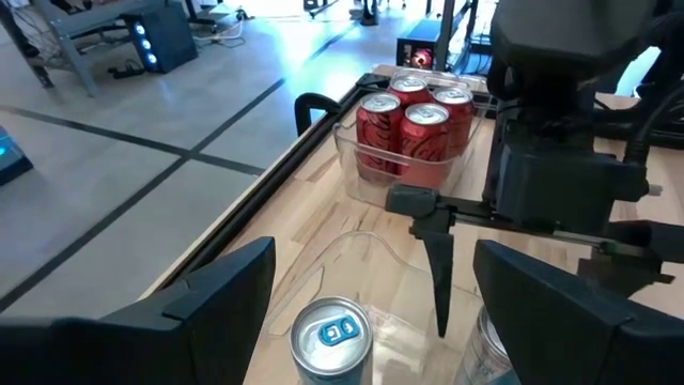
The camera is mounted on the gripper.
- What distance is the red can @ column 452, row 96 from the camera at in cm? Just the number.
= 47.5
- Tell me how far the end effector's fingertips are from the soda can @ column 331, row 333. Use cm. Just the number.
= 13.0
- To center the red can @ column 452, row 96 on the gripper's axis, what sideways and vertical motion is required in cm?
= 13.6 right, 2.2 up
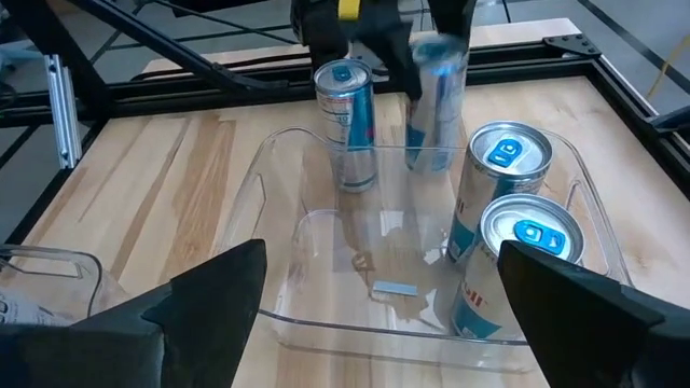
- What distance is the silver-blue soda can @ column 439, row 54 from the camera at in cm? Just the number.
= 29.9
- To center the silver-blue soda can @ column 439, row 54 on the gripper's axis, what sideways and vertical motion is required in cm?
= 6.5 right, 6.4 up
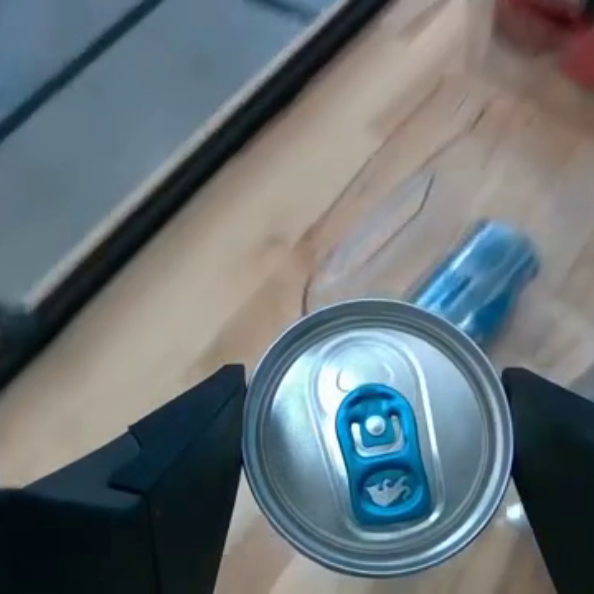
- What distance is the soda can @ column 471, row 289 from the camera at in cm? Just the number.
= 31.6
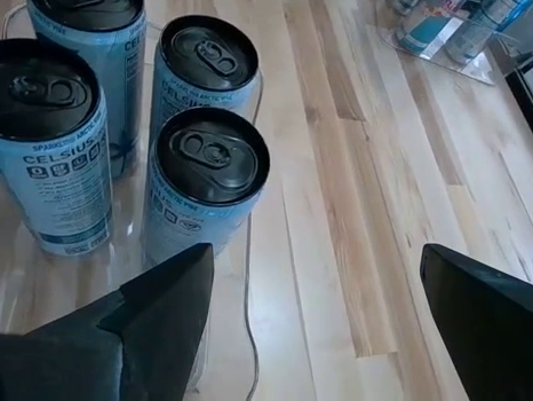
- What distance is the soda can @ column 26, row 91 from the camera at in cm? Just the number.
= 15.7
